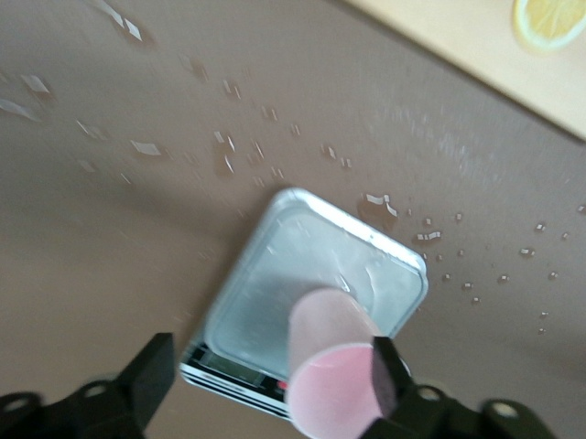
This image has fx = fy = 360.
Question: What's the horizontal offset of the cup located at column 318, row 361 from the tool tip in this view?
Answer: 0.9 inches to the right

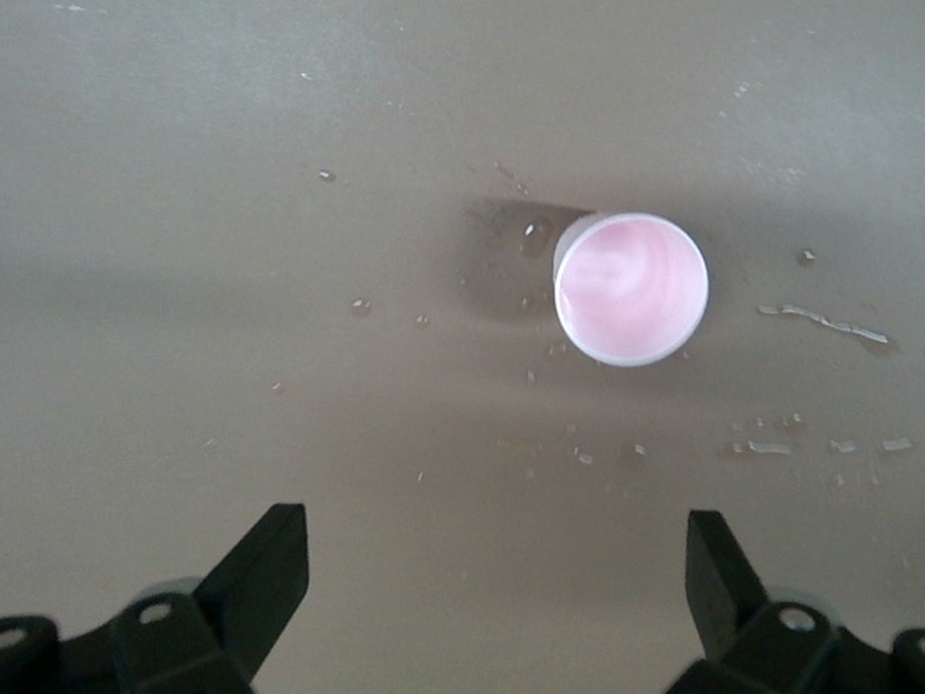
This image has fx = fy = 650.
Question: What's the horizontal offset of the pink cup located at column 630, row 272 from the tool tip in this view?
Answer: 2.6 inches to the right

